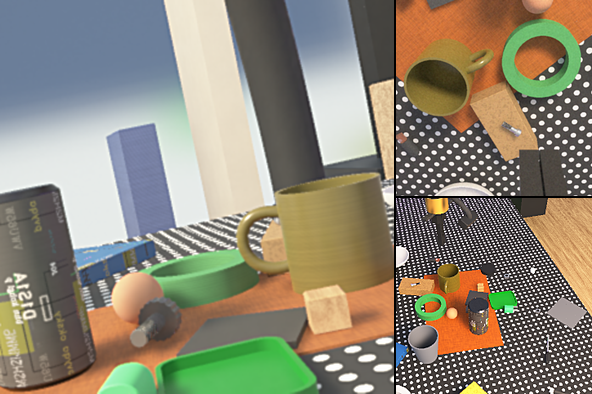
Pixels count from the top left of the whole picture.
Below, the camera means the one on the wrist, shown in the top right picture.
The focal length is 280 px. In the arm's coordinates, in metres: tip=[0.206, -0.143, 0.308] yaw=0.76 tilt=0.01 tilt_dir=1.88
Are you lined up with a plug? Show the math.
Plug: at (407, 144)
Going straight down, the gripper lands at: (519, 15)
Gap right in the picture ≈ -0.190 m
Gap up in the picture ≈ -0.209 m
Picture right, in the arm's axes = (cos(yaw), sin(yaw)) = (cos(0.76), sin(0.76)) = (0.725, 0.689)
Picture up, in the arm's axes = (-sin(yaw), cos(yaw)) = (-0.689, 0.725)
Move = gap right · picture right + gap up · picture up = -0.190 · (0.725, 0.689) + (-0.209) · (-0.689, 0.725) = (0.006, -0.282) m
Target = tip + move = (0.206, -0.143) + (0.006, -0.282) = (0.212, -0.425) m
Length of the move = √(0.006² + (-0.282)²) = 0.282 m
Lined up (within 0.02 m)? 0.282 ≥ 0.02, so no
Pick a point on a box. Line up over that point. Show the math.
Box: at (500, 110)
Going straight down, the gripper lands at: (519, 15)
Gap right in the picture ≈ -0.030 m
Gap up in the picture ≈ -0.130 m
Picture right, in the arm's axes = (cos(yaw), sin(yaw)) = (cos(0.76), sin(0.76)) = (0.725, 0.689)
Picture up, in the arm's axes = (-sin(yaw), cos(yaw)) = (-0.689, 0.725)
Move = gap right · picture right + gap up · picture up = -0.030 · (0.725, 0.689) + (-0.130) · (-0.689, 0.725) = (0.068, -0.115) m
Target = tip + move = (0.206, -0.143) + (0.068, -0.115) = (0.274, -0.258) m
Length of the move = √(0.068² + (-0.115)²) = 0.134 m
Lined up before moving (within 0.02 m)? 0.134 ≥ 0.02, so no
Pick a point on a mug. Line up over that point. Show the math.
Mug: at (442, 78)
Going straight down, the gripper lands at: (519, 15)
Gap right in the picture ≈ -0.117 m
Gap up in the picture ≈ -0.090 m
Picture right, in the arm's axes = (cos(yaw), sin(yaw)) = (cos(0.76), sin(0.76)) = (0.725, 0.689)
Picture up, in the arm's axes = (-sin(yaw), cos(yaw)) = (-0.689, 0.725)
Move = gap right · picture right + gap up · picture up = -0.117 · (0.725, 0.689) + (-0.090) · (-0.689, 0.725) = (-0.023, -0.146) m
Target = tip + move = (0.206, -0.143) + (-0.023, -0.146) = (0.183, -0.289) m
Length of the move = √((-0.023)² + (-0.146)²) = 0.148 m
Lined up before moving (within 0.02 m)? 0.148 ≥ 0.02, so no
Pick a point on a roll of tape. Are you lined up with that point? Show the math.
Roll of tape: at (557, 79)
Going straight down, the gripper lands at: (519, 15)
Gap right in the picture ≈ 0.054 m
Gap up in the picture ≈ -0.088 m
Picture right, in the arm's axes = (cos(yaw), sin(yaw)) = (cos(0.76), sin(0.76)) = (0.725, 0.689)
Picture up, in the arm's axes = (-sin(yaw), cos(yaw)) = (-0.689, 0.725)
Move = gap right · picture right + gap up · picture up = 0.054 · (0.725, 0.689) + (-0.088) · (-0.689, 0.725) = (0.100, -0.027) m
Target = tip + move = (0.206, -0.143) + (0.100, -0.027) = (0.306, -0.170) m
Length of the move = √(0.100² + (-0.027)²) = 0.104 m
Lined up (within 0.02 m)? 0.104 ≥ 0.02, so no
